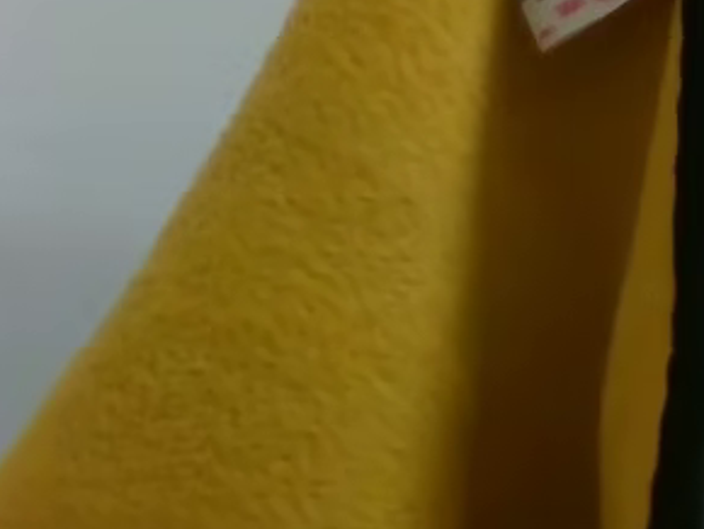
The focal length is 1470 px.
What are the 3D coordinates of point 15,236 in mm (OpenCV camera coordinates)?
(-191, -16, 829)

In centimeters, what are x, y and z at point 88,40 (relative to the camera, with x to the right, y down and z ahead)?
(-15.1, -12.9, 84.4)

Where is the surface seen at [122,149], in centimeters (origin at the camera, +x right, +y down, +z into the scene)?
(-13.0, -6.6, 83.7)

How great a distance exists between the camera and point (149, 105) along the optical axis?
2.756 feet

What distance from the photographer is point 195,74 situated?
0.84m

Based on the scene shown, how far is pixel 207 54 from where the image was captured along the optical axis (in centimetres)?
84.4

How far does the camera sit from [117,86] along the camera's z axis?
841mm

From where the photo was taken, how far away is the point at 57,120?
83.8 centimetres

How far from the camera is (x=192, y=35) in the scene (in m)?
0.84

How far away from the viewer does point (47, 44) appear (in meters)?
0.84

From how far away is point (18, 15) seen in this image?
84.4 cm

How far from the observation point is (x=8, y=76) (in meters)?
0.84
